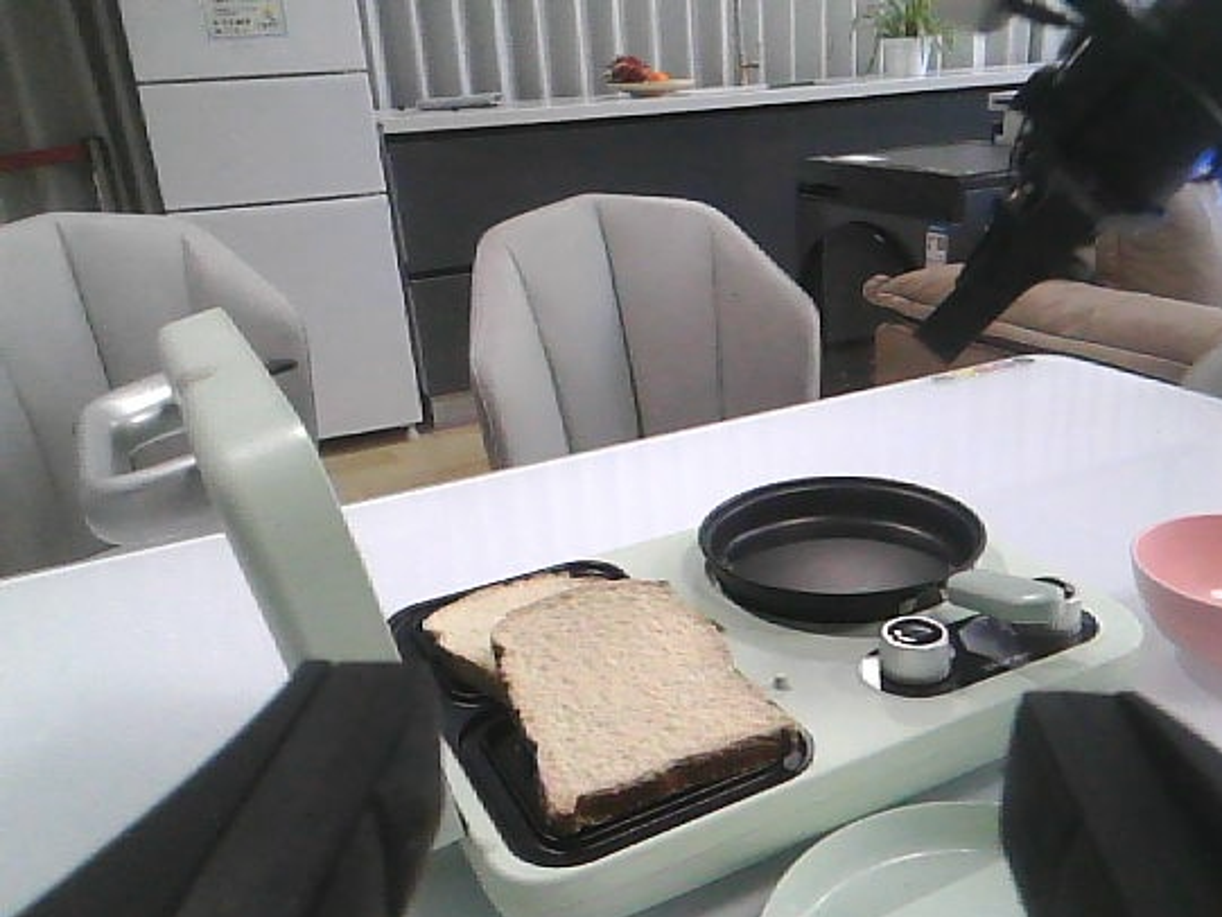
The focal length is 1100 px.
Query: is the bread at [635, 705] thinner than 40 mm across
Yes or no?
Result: no
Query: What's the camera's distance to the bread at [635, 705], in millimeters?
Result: The bread at [635, 705] sits about 476 mm away.
